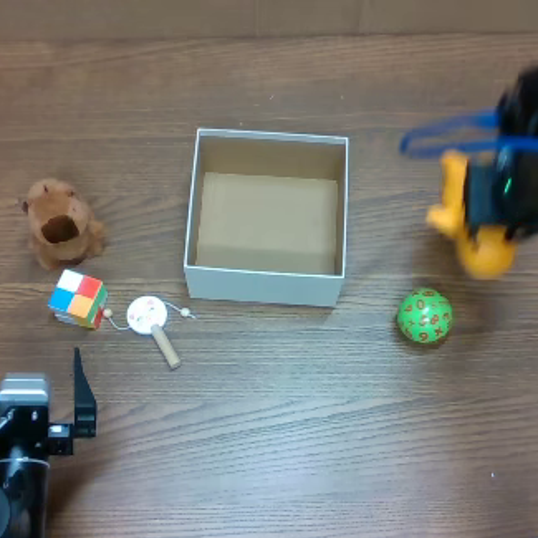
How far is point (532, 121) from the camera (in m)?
0.656
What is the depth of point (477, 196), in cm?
74.4
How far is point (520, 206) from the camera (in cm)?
69.9
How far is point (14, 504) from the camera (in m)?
0.607
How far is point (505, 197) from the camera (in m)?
0.720
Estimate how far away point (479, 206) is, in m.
0.743
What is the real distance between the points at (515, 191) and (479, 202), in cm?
5.2
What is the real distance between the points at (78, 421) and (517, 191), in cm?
46.4
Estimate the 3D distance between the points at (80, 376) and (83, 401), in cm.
3.2
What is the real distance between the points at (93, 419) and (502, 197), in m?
0.447
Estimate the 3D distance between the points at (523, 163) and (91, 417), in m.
0.473
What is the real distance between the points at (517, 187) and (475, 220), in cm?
6.1
